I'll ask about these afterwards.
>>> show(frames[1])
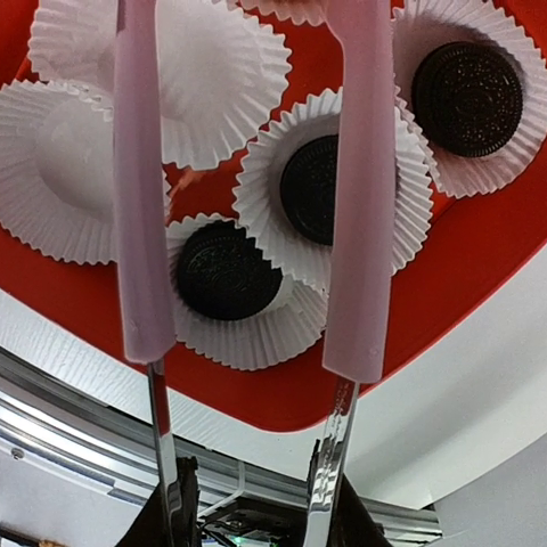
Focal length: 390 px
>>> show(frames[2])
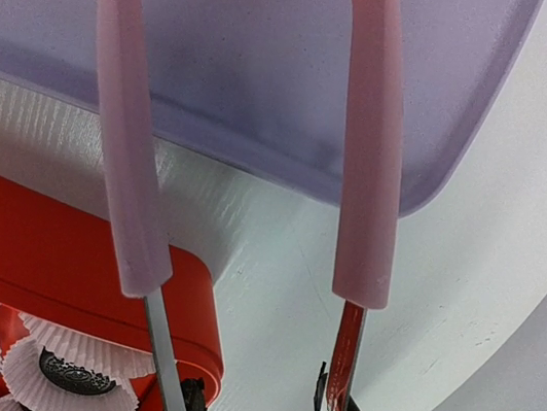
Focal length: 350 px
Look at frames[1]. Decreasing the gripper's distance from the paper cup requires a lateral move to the right.
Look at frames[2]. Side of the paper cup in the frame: left.
